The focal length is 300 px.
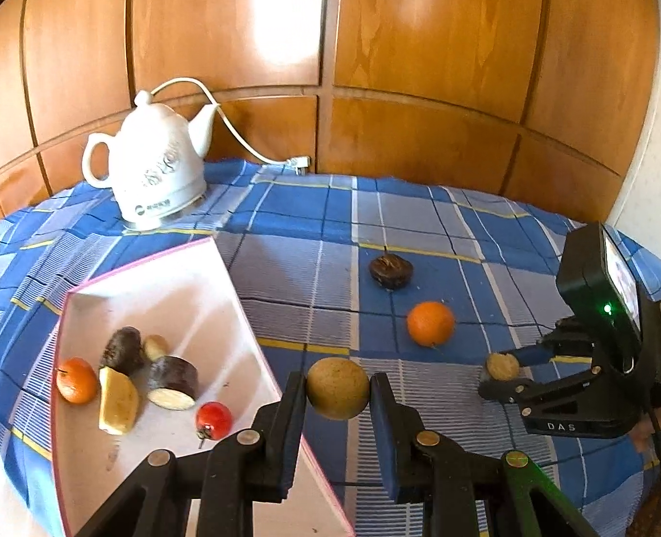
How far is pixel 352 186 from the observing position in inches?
19.37

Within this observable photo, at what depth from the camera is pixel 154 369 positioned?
174mm

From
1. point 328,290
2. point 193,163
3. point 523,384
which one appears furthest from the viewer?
point 193,163

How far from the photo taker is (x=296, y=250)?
1.128 feet

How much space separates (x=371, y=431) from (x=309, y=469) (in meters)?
0.052

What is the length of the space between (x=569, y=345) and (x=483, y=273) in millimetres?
172

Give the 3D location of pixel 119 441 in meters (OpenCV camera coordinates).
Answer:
(-0.163, 0.125, 0.154)

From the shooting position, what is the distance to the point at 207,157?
0.536m

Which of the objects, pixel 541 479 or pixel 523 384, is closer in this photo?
pixel 541 479

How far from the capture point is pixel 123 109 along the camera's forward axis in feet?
1.457

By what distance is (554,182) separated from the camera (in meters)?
0.514

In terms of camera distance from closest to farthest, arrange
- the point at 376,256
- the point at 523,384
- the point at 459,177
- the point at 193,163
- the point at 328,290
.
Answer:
the point at 523,384 < the point at 328,290 < the point at 376,256 < the point at 193,163 < the point at 459,177

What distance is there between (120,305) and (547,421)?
388 millimetres

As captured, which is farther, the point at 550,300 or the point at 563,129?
the point at 563,129

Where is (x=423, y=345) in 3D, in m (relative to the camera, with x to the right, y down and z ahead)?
(0.083, 0.068, 0.251)

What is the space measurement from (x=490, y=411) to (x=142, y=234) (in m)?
0.468

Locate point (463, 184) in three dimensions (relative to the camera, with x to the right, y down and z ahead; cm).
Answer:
(26.9, -17.9, 55.1)

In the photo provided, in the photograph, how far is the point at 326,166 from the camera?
550 mm

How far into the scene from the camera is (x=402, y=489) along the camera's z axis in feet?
0.194

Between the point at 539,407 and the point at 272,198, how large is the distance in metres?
0.417

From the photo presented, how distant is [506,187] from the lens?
1.781 ft

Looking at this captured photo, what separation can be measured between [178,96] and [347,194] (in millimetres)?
382
